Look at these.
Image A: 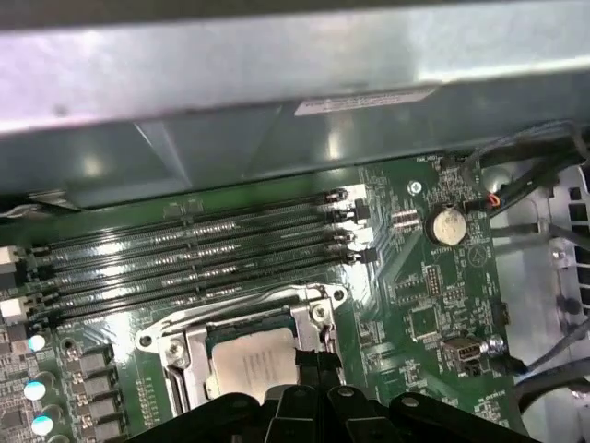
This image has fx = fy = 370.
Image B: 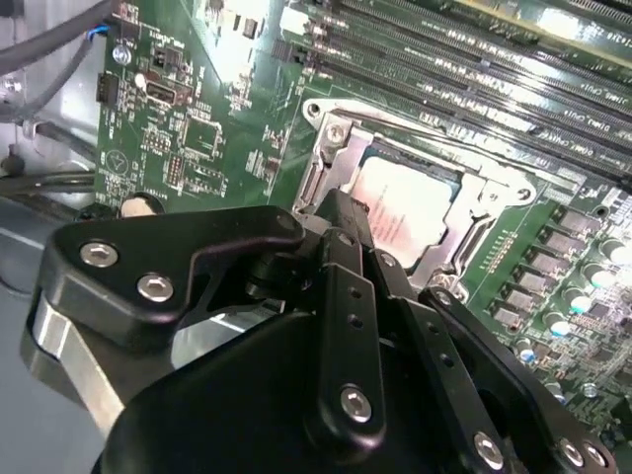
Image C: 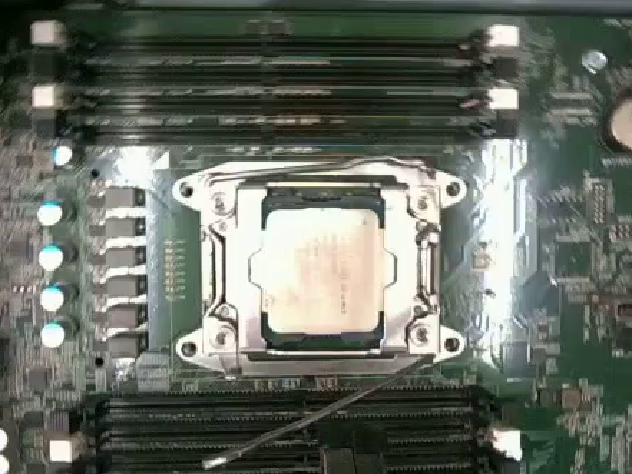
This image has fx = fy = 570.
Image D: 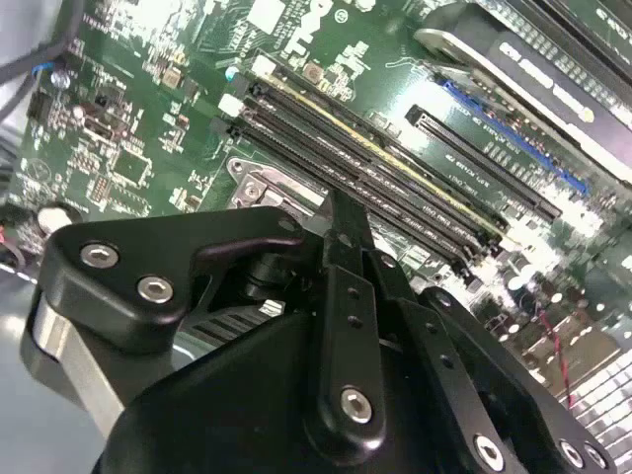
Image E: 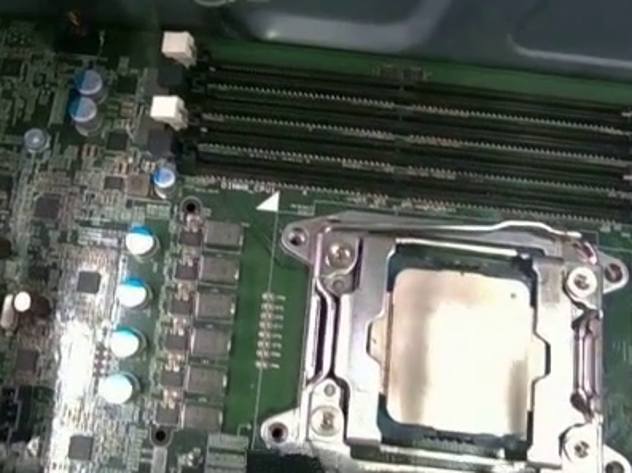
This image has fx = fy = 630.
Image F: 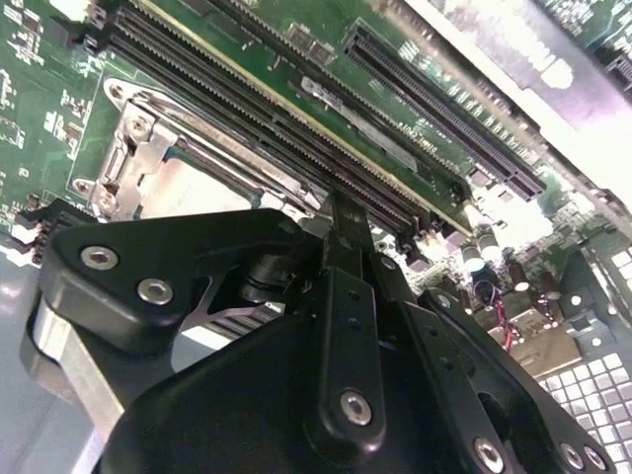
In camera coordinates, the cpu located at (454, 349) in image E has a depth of 181 millimetres.
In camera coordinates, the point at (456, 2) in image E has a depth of 183 millimetres.
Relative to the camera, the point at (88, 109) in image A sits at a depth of 26 millimetres.
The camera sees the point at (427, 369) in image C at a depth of 209 millimetres.
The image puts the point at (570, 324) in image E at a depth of 189 millimetres.
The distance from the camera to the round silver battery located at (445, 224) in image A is 196 millimetres.
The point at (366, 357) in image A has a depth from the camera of 193 millimetres.
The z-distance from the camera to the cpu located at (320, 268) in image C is 198 millimetres.
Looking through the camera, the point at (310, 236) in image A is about 184 millimetres away.
